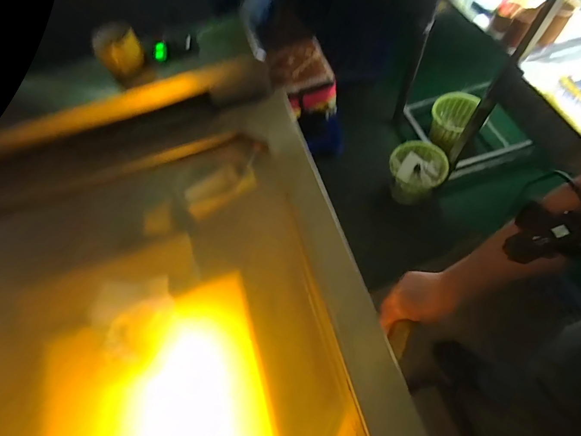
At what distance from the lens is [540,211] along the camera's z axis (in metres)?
0.355

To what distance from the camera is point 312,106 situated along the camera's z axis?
53.64 inches

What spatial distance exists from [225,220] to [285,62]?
2.755 ft

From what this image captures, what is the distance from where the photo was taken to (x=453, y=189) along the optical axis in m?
1.481

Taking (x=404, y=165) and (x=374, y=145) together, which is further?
(x=374, y=145)

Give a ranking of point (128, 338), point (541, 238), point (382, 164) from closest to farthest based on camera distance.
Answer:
point (541, 238)
point (128, 338)
point (382, 164)

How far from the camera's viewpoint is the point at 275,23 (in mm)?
1854

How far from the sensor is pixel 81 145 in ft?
2.178

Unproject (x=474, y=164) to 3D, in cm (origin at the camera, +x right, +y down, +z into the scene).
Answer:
(88.1, -25.7, 145.2)

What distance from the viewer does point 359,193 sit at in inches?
68.18

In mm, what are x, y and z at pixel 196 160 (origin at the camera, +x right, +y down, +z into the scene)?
(-234, -143, 759)

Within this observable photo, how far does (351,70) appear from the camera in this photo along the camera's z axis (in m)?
1.707

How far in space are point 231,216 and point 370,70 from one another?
1.337m

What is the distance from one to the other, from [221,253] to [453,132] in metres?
1.249

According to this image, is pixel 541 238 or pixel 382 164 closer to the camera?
pixel 541 238

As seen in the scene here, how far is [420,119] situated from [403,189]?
450mm

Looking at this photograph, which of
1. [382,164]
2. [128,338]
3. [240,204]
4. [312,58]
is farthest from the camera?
[382,164]

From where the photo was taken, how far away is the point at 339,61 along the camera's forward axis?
170.0cm

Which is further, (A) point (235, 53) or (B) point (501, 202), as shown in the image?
(B) point (501, 202)

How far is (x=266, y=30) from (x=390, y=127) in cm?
97.4

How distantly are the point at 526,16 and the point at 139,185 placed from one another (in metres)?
1.160

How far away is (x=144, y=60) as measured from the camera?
24.30 inches

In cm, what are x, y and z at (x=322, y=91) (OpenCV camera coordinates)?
(13.6, -54.2, 130.5)
